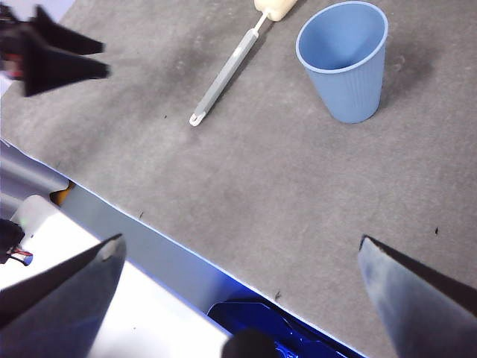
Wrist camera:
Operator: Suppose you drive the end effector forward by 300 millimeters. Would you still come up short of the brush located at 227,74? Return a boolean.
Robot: True
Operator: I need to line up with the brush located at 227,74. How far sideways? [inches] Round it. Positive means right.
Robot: -1
